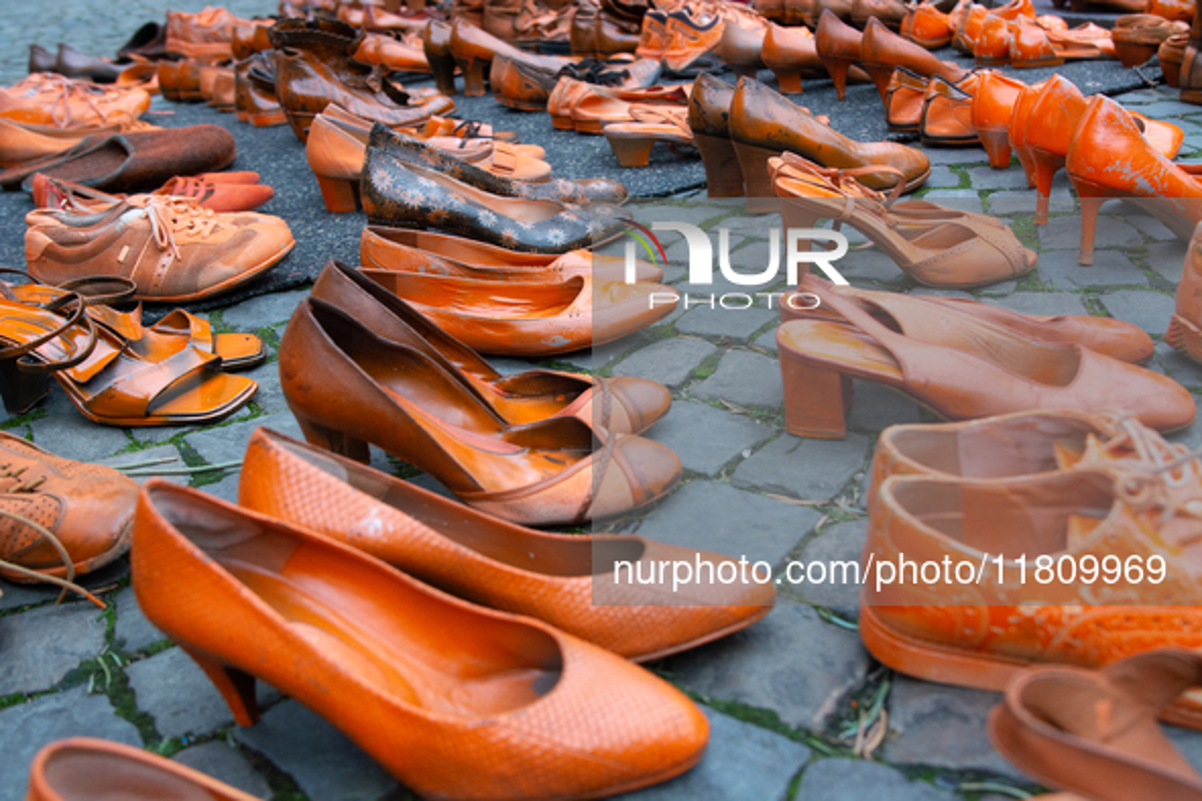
### Check whether the laced shoe at (155, 247) measures more than 4 centimetres from side to side.
Yes.

### How far into the scene is the laced shoe at (155, 247), counting from the camera (cm)? Leave out the unit.
100.4

